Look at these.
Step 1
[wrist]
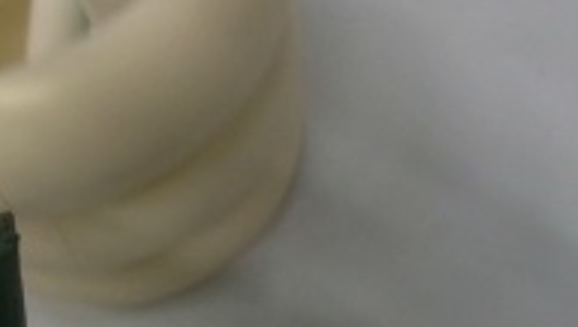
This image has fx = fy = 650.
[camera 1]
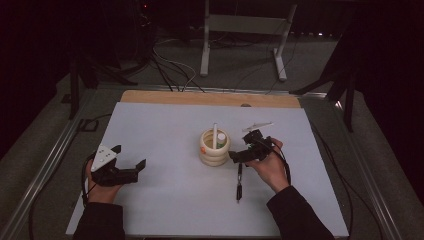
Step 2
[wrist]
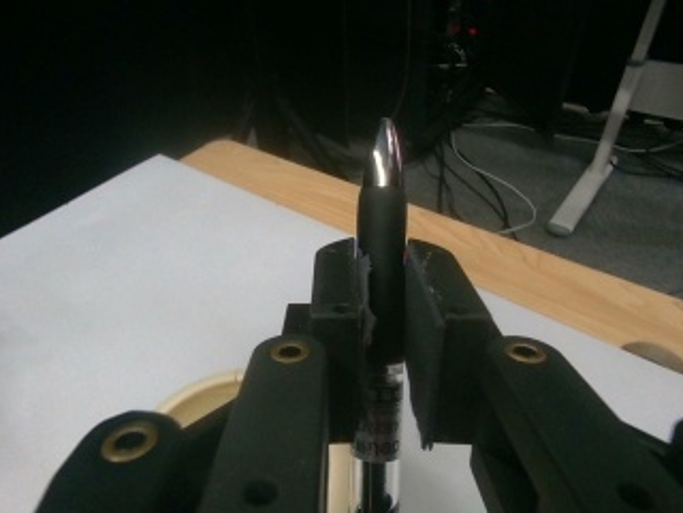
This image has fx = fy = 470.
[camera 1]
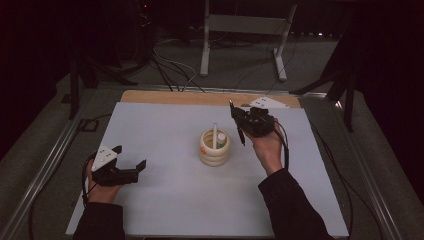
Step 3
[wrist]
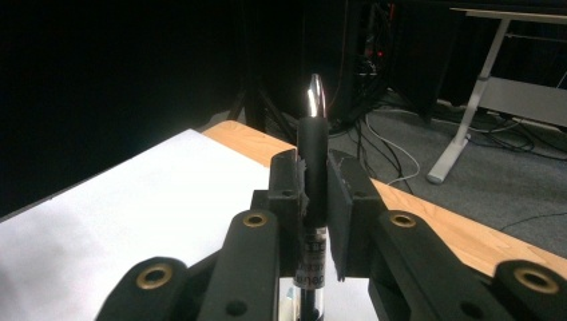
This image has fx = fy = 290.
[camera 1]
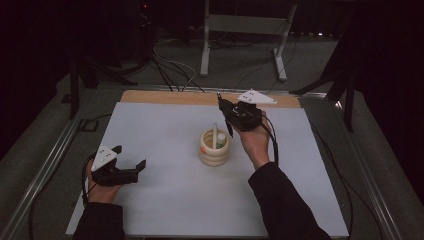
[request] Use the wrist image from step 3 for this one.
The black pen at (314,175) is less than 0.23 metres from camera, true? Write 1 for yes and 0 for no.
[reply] 1
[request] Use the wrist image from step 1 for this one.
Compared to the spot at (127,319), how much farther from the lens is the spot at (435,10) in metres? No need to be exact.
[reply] 0.04
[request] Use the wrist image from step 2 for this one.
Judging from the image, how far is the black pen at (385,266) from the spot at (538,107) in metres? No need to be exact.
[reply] 1.74
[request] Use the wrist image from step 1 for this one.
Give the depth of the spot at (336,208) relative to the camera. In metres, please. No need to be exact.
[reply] 0.19
